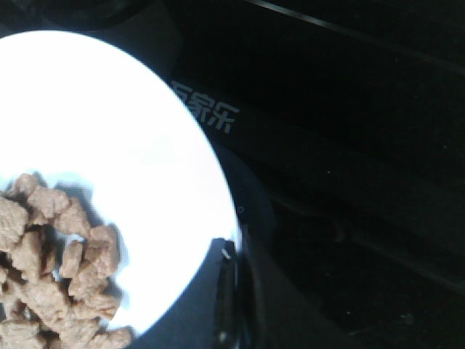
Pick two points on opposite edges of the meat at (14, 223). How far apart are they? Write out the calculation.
True span ≈ 1.8 cm
Edges: (14, 202), (14, 247)
Span in pixels = 247 - 202 = 45 px
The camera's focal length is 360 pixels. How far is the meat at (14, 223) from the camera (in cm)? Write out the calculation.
Distance from the camera = focal length × true span / span in pixels = 360 × 1.8 / 45 = 14.4 cm
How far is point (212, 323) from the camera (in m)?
0.069
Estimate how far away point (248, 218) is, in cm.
18.1
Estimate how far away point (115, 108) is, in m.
0.133
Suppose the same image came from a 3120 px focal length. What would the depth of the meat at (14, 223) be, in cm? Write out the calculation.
Distance from the camera = focal length × true span / span in pixels = 3120 × 1.8 / 45 = 124.8 cm
